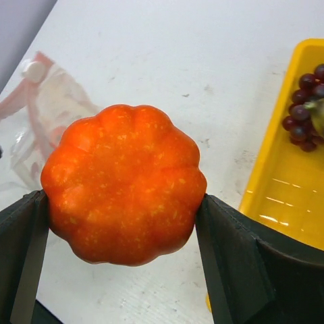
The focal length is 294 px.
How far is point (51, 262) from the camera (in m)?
0.494
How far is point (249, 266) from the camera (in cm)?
8.2
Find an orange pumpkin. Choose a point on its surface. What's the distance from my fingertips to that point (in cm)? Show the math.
Where the fingertips would meet: pixel (122, 197), depth ≈ 14.9 cm
Orange pumpkin: pixel (124, 182), depth ≈ 12.8 cm
Forward = object depth − fingertip depth = 12.8 − 14.9 = -2.1 cm
Right of the fingertips ≈ 0.1 cm
Down from the fingertips ≈ -0.9 cm
Distance = √(forward² + right² + down²) = √((-2.1)² + 0.1² + (-0.9)²) = 2.3 cm
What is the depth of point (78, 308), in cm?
44.9
